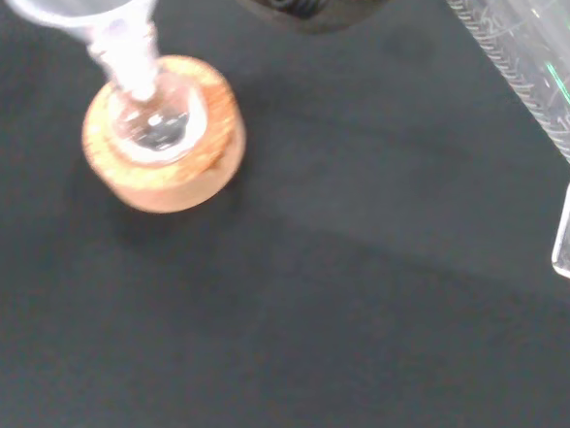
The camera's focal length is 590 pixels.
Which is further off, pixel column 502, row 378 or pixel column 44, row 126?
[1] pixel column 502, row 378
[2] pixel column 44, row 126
2
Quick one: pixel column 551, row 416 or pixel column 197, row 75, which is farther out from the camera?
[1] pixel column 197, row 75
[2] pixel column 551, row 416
1
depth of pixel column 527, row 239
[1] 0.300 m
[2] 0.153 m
1
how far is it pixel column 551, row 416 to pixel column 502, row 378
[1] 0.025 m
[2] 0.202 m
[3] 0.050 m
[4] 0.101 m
1
